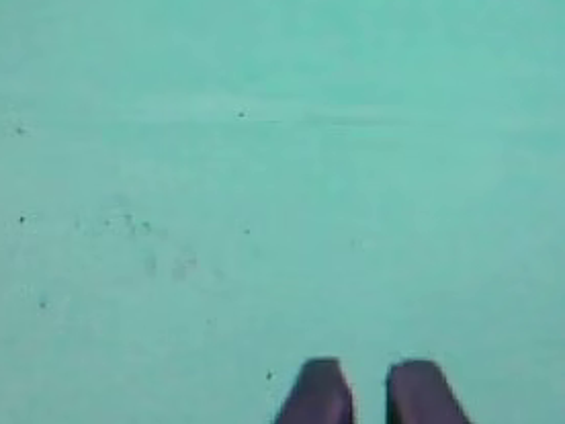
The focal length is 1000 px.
Distance, the point at x=168, y=209 to the point at x=287, y=367? (in cm) Round it. Tell me briefly.
=> Roughly 8 centimetres.
I need to know which of the point at x=168, y=209 and the point at x=523, y=9 is farther from the camera. Tell me briefly.
=> It would be the point at x=523, y=9.
Depth of the point at x=523, y=349 from the viewer? (in cm) Round it. Tell me briefly.
=> It's about 31 centimetres away.
